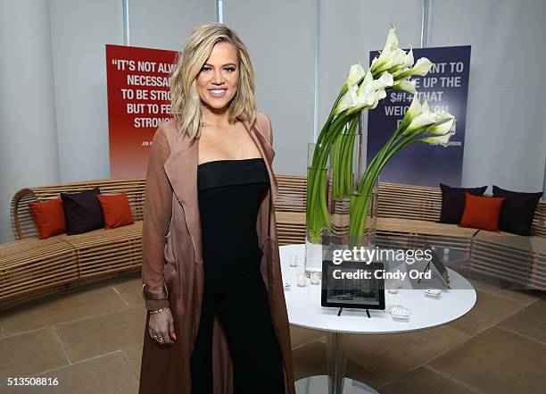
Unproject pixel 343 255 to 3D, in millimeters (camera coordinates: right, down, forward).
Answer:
(342, 284, 2262)

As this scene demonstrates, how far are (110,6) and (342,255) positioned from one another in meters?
5.20

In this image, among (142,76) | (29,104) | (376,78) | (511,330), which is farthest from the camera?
(142,76)

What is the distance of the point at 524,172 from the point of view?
5.00 metres

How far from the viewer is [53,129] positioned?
4.94m

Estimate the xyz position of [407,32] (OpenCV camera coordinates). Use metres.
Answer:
(1.63, -2.00, 5.72)

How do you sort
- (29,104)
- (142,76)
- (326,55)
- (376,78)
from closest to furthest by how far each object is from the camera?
(376,78) → (29,104) → (142,76) → (326,55)

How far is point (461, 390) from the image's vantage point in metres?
2.78

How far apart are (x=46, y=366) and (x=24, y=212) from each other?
189 cm

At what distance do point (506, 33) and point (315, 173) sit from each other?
384 centimetres

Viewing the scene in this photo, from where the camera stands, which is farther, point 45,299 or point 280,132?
point 280,132

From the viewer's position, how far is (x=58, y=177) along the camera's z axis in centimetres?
506

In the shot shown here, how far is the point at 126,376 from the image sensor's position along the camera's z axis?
2916mm

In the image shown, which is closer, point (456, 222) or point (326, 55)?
point (456, 222)

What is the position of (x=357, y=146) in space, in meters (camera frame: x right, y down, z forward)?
(0.40, -0.24, 2.23)

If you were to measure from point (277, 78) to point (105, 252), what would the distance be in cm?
393

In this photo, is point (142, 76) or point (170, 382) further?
point (142, 76)

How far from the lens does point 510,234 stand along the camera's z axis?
175 inches

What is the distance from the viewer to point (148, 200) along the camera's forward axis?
1.52 meters

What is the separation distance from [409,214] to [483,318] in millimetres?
1549

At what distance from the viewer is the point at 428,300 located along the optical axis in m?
2.20

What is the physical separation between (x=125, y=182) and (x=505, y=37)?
433 centimetres

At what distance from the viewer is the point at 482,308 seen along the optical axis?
158 inches
